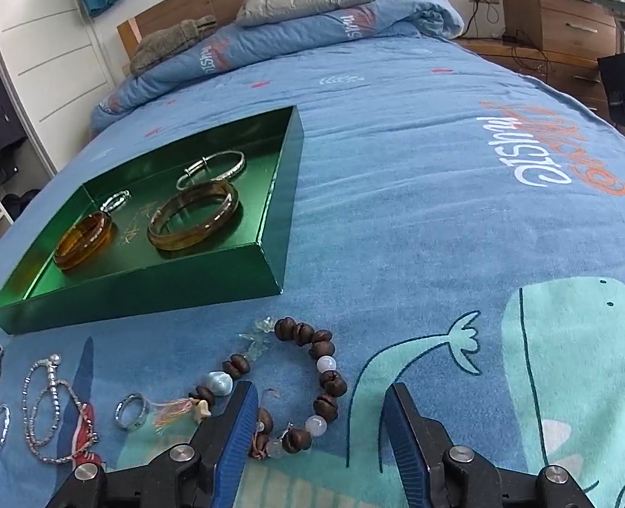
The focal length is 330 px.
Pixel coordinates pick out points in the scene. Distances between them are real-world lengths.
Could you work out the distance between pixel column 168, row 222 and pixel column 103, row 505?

23.0 centimetres

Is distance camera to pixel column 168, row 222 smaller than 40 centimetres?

yep

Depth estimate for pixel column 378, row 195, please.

21.3 centimetres

